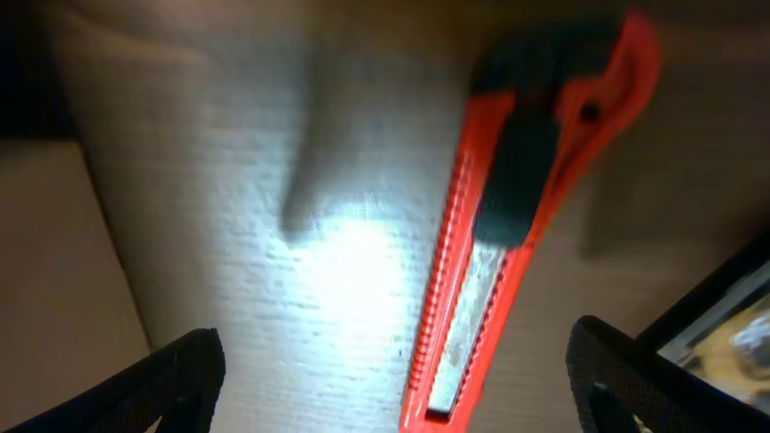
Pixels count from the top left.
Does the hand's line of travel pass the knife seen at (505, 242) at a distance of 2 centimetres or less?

No

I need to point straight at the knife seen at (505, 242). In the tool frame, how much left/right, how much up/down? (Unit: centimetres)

3.2 to the right / 2.3 up

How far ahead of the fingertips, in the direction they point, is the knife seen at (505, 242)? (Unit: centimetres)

1.7

